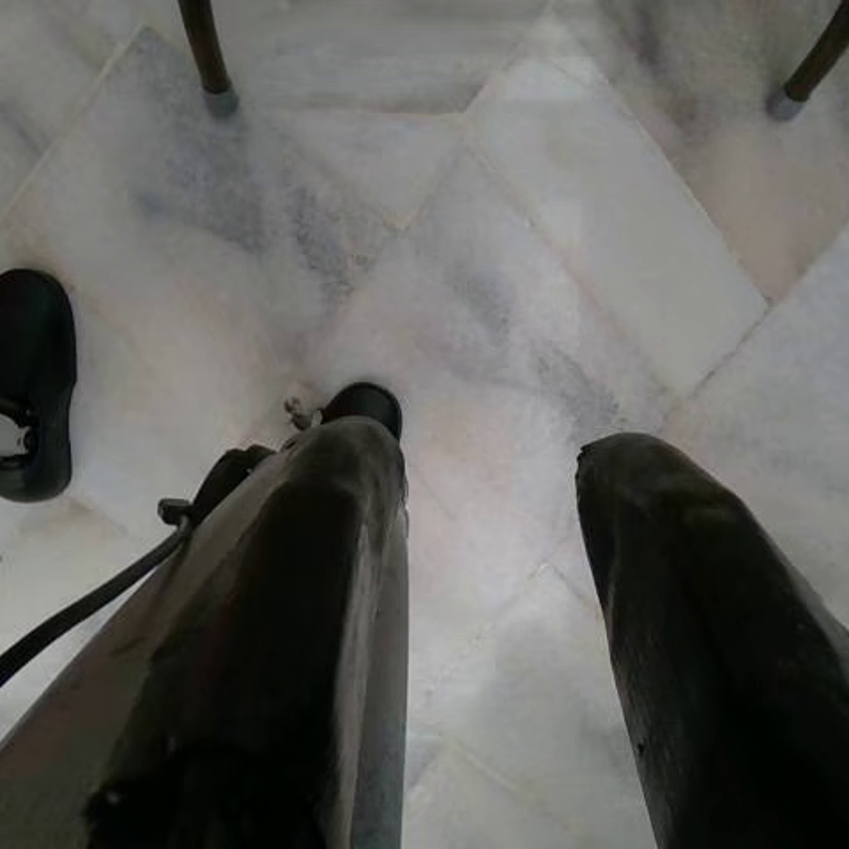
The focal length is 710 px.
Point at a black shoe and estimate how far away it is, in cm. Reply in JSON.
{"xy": [361, 398], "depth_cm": 62.2}
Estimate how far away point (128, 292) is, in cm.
62.6
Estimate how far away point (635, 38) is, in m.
0.616
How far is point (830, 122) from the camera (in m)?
0.632
